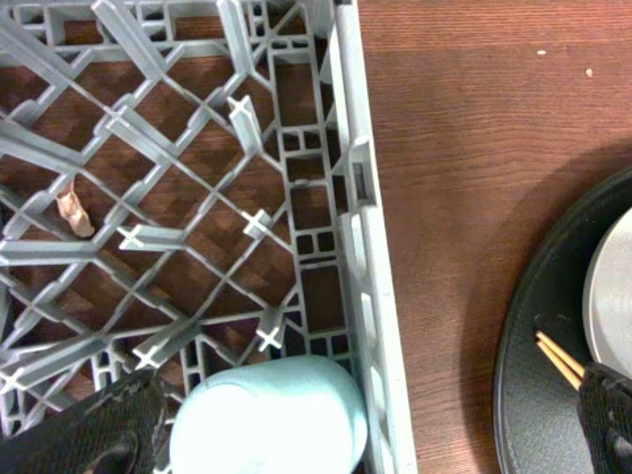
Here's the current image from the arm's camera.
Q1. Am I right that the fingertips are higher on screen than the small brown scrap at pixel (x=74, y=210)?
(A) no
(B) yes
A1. A

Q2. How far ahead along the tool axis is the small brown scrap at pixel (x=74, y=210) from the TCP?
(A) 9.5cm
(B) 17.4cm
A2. B

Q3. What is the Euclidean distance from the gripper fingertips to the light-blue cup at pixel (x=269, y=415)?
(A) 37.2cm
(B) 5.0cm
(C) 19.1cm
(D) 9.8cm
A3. D

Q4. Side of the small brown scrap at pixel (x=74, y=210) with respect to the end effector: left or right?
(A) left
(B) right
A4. A

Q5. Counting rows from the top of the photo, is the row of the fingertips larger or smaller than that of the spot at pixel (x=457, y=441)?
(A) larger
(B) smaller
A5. B

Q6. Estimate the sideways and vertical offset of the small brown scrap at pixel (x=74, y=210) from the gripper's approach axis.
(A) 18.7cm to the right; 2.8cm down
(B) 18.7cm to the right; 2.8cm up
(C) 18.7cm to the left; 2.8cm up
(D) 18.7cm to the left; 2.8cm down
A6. D

